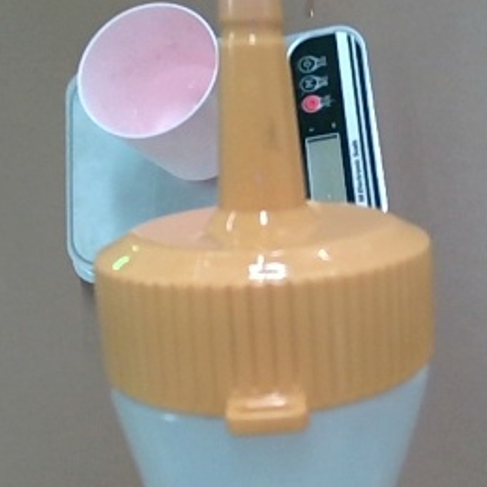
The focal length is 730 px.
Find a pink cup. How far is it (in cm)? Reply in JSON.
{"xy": [150, 64], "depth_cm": 37.8}
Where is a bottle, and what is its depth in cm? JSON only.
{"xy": [266, 313], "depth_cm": 8.5}
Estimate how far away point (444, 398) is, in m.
0.421
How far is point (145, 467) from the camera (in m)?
0.102
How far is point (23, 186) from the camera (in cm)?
50.4
